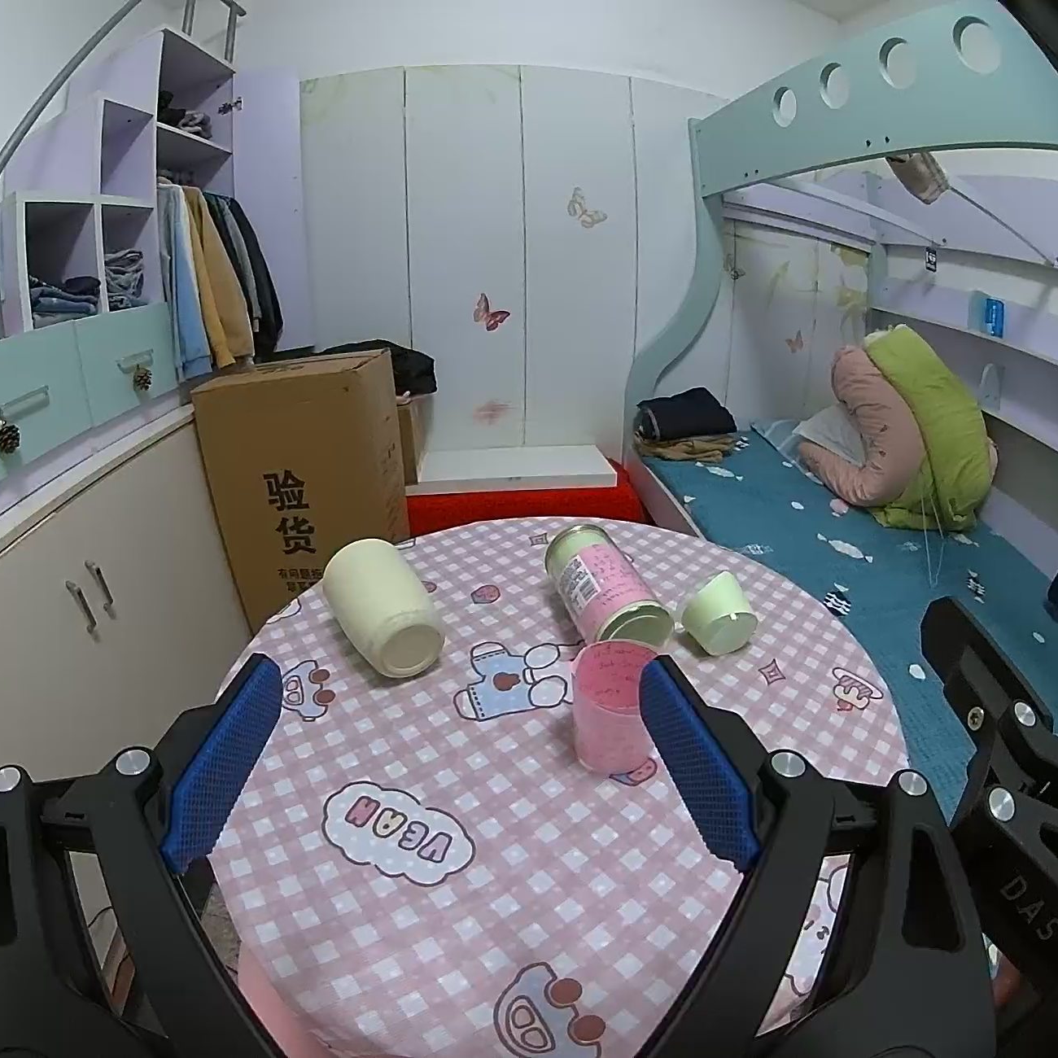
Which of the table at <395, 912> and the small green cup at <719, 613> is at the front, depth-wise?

The table

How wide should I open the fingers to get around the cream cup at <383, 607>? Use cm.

7.2 cm

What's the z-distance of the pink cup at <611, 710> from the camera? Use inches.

10.2 in

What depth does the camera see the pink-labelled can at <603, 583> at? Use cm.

37.2 cm

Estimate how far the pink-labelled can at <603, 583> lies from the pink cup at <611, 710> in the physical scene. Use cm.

13.0 cm

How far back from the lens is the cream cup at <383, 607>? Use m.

0.362 m

